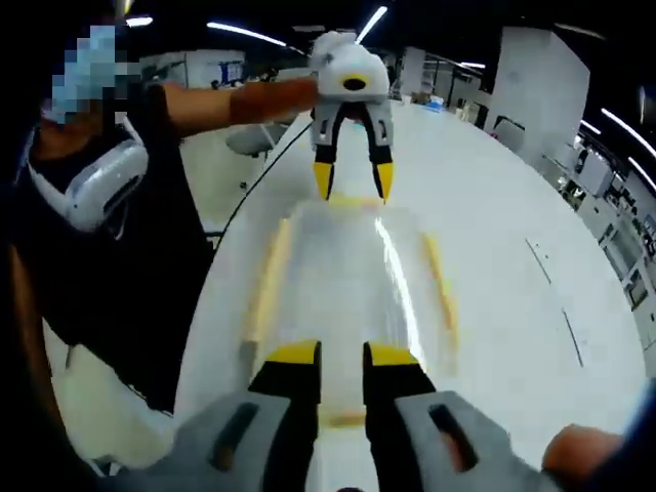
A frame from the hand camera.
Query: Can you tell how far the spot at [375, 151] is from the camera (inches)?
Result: I'd say 9.2 inches.
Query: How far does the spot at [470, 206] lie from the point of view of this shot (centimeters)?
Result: Somewhere near 50.4 centimeters.
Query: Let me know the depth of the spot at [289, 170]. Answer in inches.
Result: The spot at [289, 170] sits about 22.0 inches away.
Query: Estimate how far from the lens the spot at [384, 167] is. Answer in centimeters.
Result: Around 23.7 centimeters.
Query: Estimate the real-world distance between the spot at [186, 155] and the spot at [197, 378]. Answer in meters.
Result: 3.295 meters or so.
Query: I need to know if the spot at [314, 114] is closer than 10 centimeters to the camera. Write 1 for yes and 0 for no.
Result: 0
